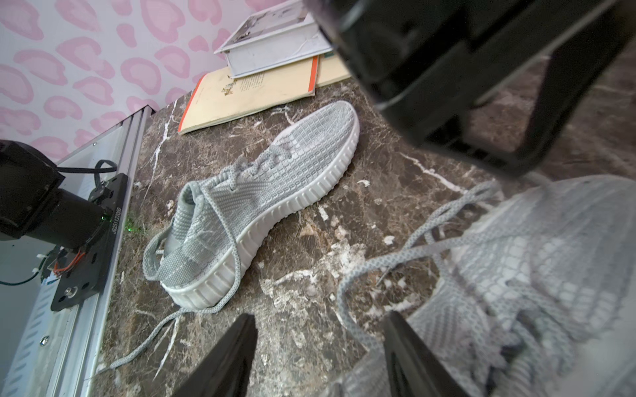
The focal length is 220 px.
As seen in the frame, should the shoe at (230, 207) be carried up or down to reach the yellow booklet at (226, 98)?
Options: up | down
up
So in this frame, is the gripper off to the right or the left of the yellow booklet?
Options: right | left
right
Spatially speaking, is the gripper on the right-hand side of the shoe?
Options: Yes | No
Yes
Looking at the yellow booklet, would the shoe have to come closer to the camera or go farther from it to end up there?
Options: closer | farther
farther
